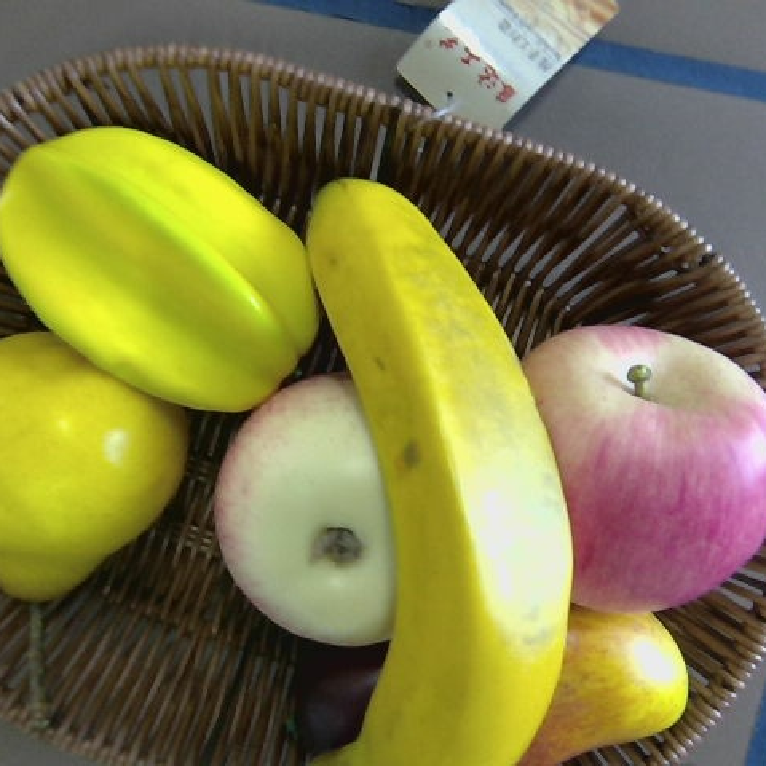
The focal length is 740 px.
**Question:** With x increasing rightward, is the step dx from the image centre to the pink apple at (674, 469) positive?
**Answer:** Yes

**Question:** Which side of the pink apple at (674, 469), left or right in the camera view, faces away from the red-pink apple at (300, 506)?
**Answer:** Right

